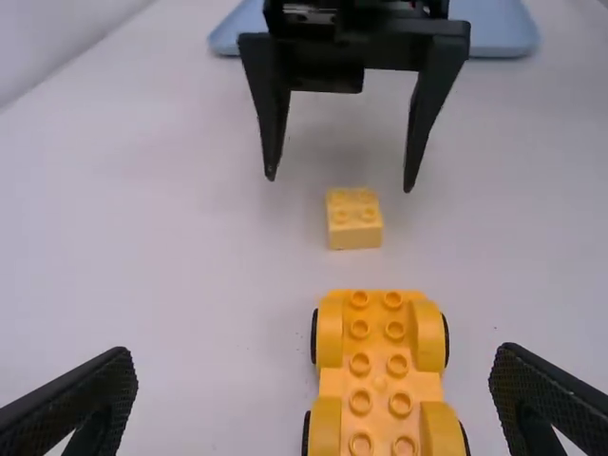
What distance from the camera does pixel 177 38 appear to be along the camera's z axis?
0.506 meters

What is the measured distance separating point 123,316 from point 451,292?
0.613 feet

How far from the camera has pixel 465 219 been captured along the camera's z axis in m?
0.243

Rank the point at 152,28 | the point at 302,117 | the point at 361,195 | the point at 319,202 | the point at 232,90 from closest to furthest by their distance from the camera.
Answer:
the point at 361,195
the point at 319,202
the point at 302,117
the point at 232,90
the point at 152,28

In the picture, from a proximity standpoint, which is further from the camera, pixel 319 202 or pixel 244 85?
pixel 244 85

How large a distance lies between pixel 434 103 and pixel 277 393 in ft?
0.544

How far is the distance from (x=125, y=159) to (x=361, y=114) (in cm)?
21.2

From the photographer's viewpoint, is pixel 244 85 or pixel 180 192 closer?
pixel 180 192

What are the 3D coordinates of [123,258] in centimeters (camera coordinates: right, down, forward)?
(-12.3, 1.8, 24.1)

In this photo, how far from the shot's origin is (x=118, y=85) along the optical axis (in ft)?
1.368

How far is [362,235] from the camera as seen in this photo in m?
0.226

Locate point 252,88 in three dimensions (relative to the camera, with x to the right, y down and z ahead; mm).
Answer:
(-33, -78, 202)

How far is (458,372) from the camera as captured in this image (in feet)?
0.580

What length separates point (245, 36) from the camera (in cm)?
19.4

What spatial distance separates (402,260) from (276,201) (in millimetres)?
99

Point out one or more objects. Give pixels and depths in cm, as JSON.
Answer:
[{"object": "yellow block", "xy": [353, 220], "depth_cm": 22.7}]

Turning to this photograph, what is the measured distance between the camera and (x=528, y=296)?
0.202 metres

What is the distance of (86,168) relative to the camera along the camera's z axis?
31.2cm
